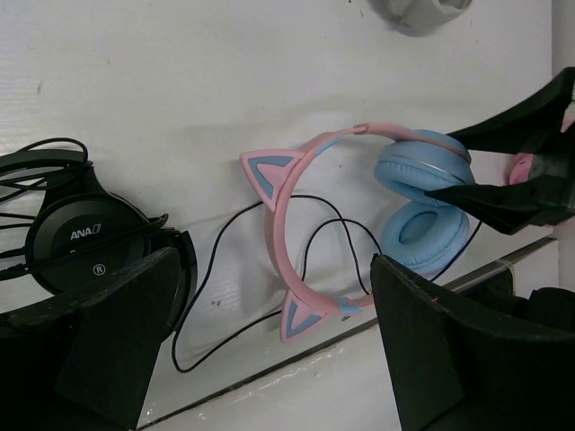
Looking at the image, the pink cat ear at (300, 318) is positioned relative to the black headset in this vertical direction: down.
The side of the image the black headset must move toward to reach the pink cat-ear headband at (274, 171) is the right.
For the pink cat ear to get to the black headset, it must be dragged across the image to the left.
Pushing the pink cat ear to the black headset moves it, in depth from the camera, closer
the on-screen vertical direction for getting the pink cat ear to the pink cat-ear headband is up
